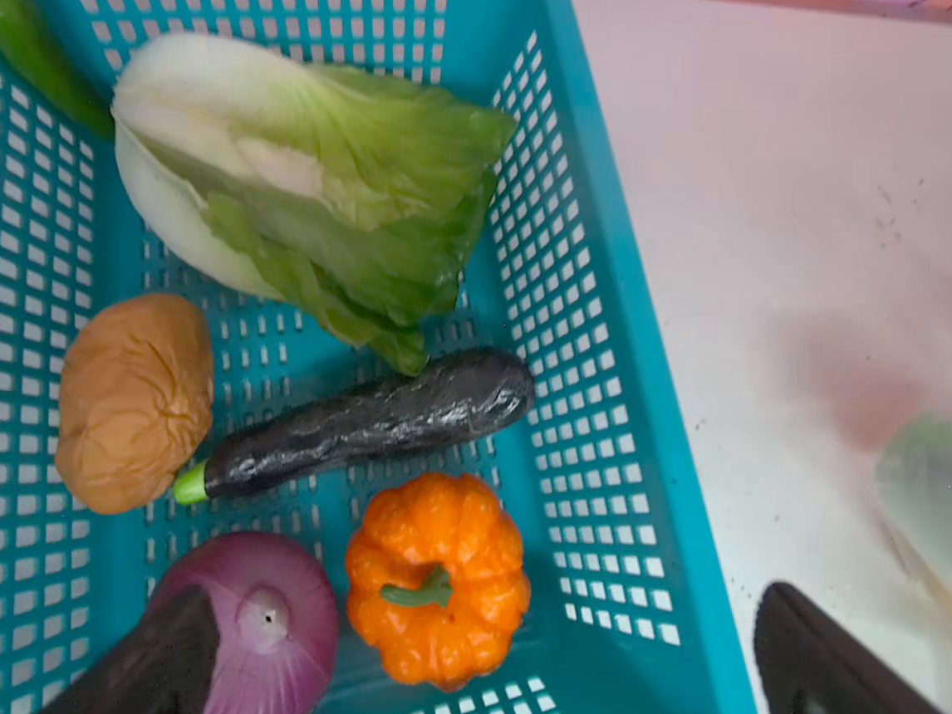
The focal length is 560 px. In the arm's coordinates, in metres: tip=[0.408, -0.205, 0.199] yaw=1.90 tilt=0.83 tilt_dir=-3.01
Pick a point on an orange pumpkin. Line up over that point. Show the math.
Orange pumpkin: at (438, 603)
Spot straight below the gripper: (408, 564)
Offset right in the picture ≈ 0.012 m
Offset up in the picture ≈ -0.014 m
Picture right, in the arm's axes = (cos(yaw), sin(yaw)) = (cos(1.90), sin(1.90)) = (-0.323, 0.946)
Picture up, in the arm's axes = (-sin(yaw), cos(yaw)) = (-0.946, -0.323)
Move = offset right × picture right + offset up × picture up = 0.012 × (-0.323, 0.946) + (-0.014) × (-0.946, -0.323) = (0.009, 0.016) m
New position = tip + move = (0.408, -0.205) + (0.009, 0.016) = (0.417, -0.189) m
Distance to move = √(0.009² + 0.016²) = 0.018 m
Already lined up (within 0.02 m)? 0.018 < 0.02, so yes
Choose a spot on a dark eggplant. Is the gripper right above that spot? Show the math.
Dark eggplant: at (399, 417)
Spot straight below the gripper: (408, 564)
Offset right in the picture ≈ -0.005 m
Offset up in the picture ≈ 0.056 m
Picture right, in the arm's axes = (cos(yaw), sin(yaw)) = (cos(1.90), sin(1.90)) = (-0.323, 0.946)
Picture up, in the arm's axes = (-sin(yaw), cos(yaw)) = (-0.946, -0.323)
Move = offset right × picture right + offset up × picture up = -0.005 × (-0.323, 0.946) + 0.056 × (-0.946, -0.323) = (-0.051, -0.023) m
New position = tip + move = (0.408, -0.205) + (-0.051, -0.023) = (0.357, -0.228) m
Distance to move = √((-0.051)² + (-0.023)²) = 0.056 m
Lined up (within 0.02 m)? 0.056 ≥ 0.02, so no
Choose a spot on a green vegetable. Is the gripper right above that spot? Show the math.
Green vegetable: at (310, 178)
Spot straight below the gripper: (408, 564)
Offset right in the picture ≈ -0.046 m
Offset up in the picture ≈ 0.133 m
Picture right, in the arm's axes = (cos(yaw), sin(yaw)) = (cos(1.90), sin(1.90)) = (-0.323, 0.946)
Picture up, in the arm's axes = (-sin(yaw), cos(yaw)) = (-0.946, -0.323)
Move = offset right × picture right + offset up × picture up = -0.046 × (-0.323, 0.946) + 0.133 × (-0.946, -0.323) = (-0.111, -0.086) m
New position = tip + move = (0.408, -0.205) + (-0.111, -0.086) = (0.297, -0.291) m
Distance to move = √((-0.111)² + (-0.086)²) = 0.140 m
Lined up (within 0.02 m)? 0.140 ≥ 0.02, so no
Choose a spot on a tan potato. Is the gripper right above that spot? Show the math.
Tan potato: at (139, 364)
Spot straight below the gripper: (408, 564)
Offset right in the picture ≈ -0.107 m
Offset up in the picture ≈ 0.069 m
Picture right, in the arm's axes = (cos(yaw), sin(yaw)) = (cos(1.90), sin(1.90)) = (-0.323, 0.946)
Picture up, in the arm's axes = (-sin(yaw), cos(yaw)) = (-0.946, -0.323)
Move = offset right × picture right + offset up × picture up = -0.107 × (-0.323, 0.946) + 0.069 × (-0.946, -0.323) = (-0.031, -0.124) m
New position = tip + move = (0.408, -0.205) + (-0.031, -0.124) = (0.377, -0.329) m
Distance to move = √((-0.031)² + (-0.124)²) = 0.128 m
Lined up (within 0.02 m)? 0.128 ≥ 0.02, so no
